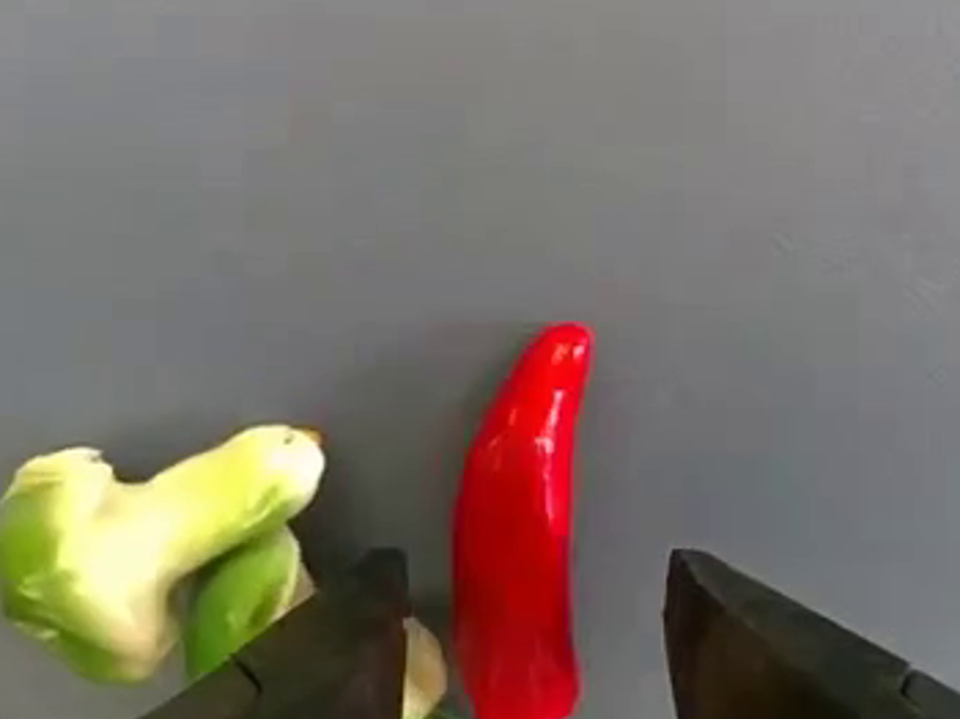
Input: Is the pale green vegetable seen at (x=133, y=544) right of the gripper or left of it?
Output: left
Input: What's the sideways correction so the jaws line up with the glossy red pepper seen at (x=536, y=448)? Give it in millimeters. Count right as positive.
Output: 3
